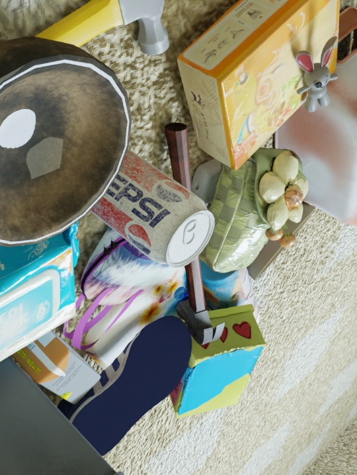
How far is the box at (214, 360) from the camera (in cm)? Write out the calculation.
Edge pixels: (247, 304), (194, 414)
True size ≈ 19.6 cm
Apparent size = √((247 - 194)² + (414 - 304)²) = 122 px
Focal length ≈ 610 px
Distance from the camera = focal length × true size / apparent size = 610 × 19.6 / 122 = 98.0 cm
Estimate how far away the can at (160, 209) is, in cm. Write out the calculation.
Edge pixels: (109, 185), (204, 248)
True size ≈ 11.7 cm
Apparent size = √((204 - 109)² + (248 - 185)²) = 114 px
Distance from the camera = focal length × true size / apparent size = 610 × 11.7 / 114 = 62.6 cm
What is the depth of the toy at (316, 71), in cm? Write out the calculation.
Edge pixels: (327, 40), (328, 105)
True size ≈ 7.2 cm
Apparent size = √((328 - 327)² + (105 - 40)²) = 65 px
Distance from the camera = focal length × true size / apparent size = 610 × 7.2 / 65 = 67.6 cm
